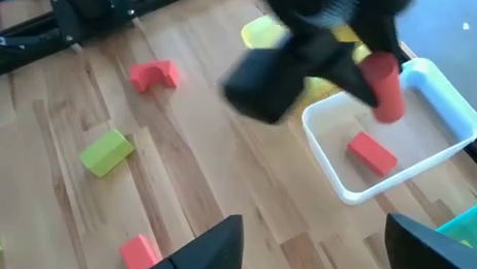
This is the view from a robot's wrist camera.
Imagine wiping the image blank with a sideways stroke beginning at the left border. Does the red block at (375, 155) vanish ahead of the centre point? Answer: No.
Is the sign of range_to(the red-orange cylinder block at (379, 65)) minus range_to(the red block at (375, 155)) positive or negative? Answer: Negative.
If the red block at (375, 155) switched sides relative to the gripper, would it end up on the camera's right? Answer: No.
